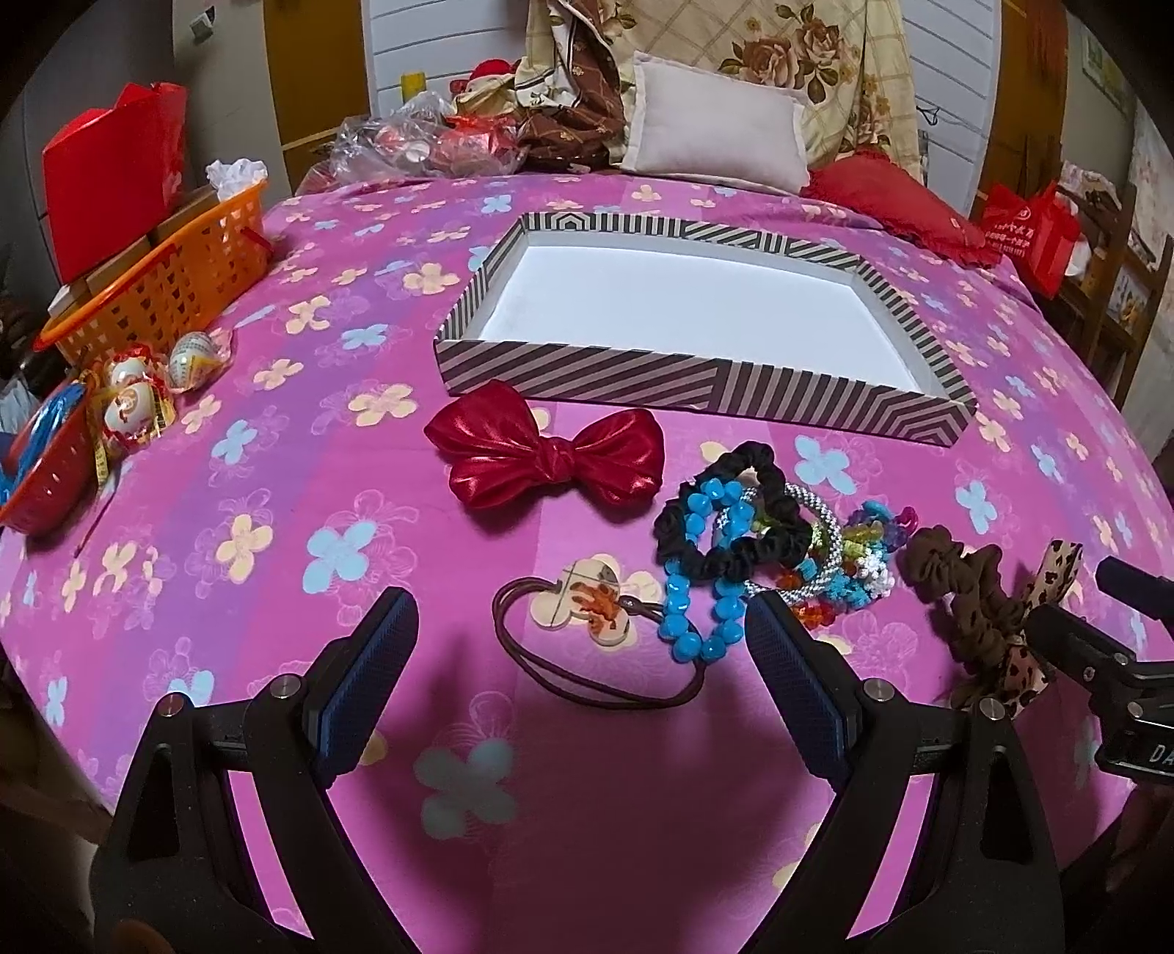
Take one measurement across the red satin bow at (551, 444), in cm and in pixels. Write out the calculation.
Physical size ≈ 10.6 cm
Endpoints: (435, 447), (663, 442)
Size in the image = √((663 − 435)² + (447 − 442)²) = 228 px
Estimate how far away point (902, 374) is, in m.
0.27
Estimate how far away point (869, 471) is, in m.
0.21
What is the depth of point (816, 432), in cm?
22.9
